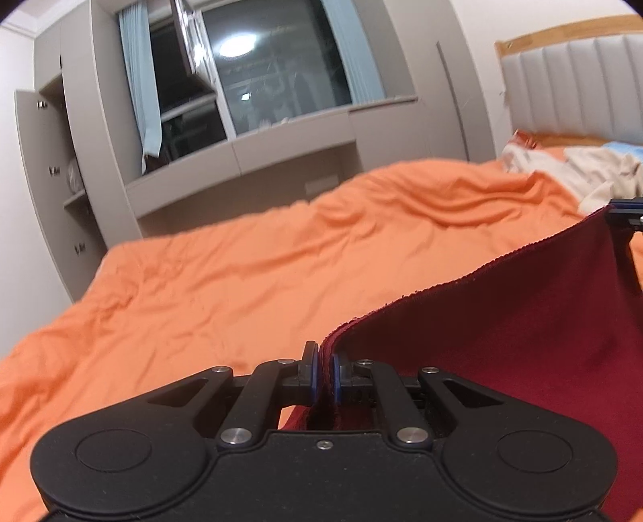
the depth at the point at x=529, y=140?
The point at x=529, y=140 sits about 1053 millimetres away.
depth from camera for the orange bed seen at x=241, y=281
Estimated at 709 millimetres.
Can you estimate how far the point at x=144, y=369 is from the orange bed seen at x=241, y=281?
About 321 millimetres, straight-line.
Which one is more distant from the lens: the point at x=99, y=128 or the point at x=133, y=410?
I think the point at x=99, y=128.
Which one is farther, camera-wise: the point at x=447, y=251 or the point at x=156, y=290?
The point at x=156, y=290, by depth.
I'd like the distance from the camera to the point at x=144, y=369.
About 460 millimetres from the camera.
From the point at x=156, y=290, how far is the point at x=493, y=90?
That's roughly 2100 millimetres.
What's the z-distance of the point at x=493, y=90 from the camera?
1435 millimetres or so.
